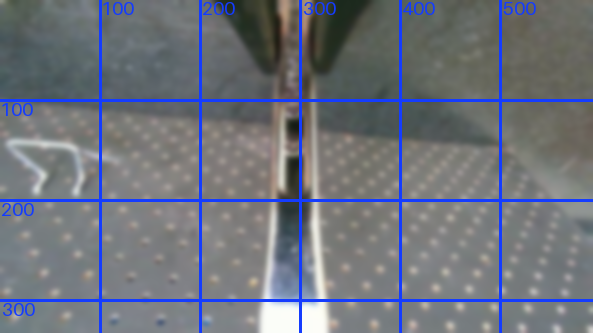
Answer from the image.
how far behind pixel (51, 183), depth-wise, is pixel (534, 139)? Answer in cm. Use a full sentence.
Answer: From the camera, pixel (534, 139) is more distant than pixel (51, 183) by 12.7 centimeters.
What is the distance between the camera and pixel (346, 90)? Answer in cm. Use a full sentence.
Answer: The distance from the camera to pixel (346, 90) is 31.1 centimeters.
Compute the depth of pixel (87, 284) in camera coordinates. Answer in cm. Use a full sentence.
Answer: Measured from the camera, pixel (87, 284) is 18.1 centimeters away.
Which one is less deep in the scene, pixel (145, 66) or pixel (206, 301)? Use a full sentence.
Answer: In the depth comparison of pixel (145, 66) and pixel (206, 301), the closer one is pixel (206, 301).
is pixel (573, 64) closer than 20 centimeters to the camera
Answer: no
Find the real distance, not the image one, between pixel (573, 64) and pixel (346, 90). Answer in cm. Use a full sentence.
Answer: As the crow flies, pixel (573, 64) to pixel (346, 90) is 23.4 centimeters.
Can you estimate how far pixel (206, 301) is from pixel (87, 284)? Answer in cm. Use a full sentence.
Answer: Pixel (87, 284) and pixel (206, 301) sit about 7.2 centimeters from each other.
